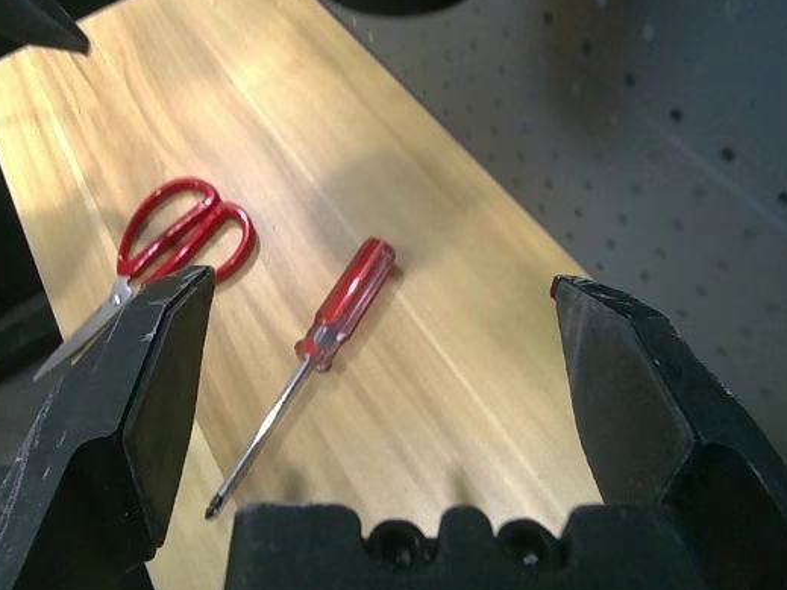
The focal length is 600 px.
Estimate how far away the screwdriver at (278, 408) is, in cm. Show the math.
Physical size ≈ 18.0 cm
Opposite edges: (207, 518), (386, 243)
Apparent size = √((386 - 207)² + (518 - 243)²) = 328 px
Distance from the camera = focal length · physical size / apparent size = 600 · 18.0 / 328 = 32.9 cm
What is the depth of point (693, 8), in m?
0.205
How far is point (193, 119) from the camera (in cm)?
46.9
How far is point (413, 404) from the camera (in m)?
0.325
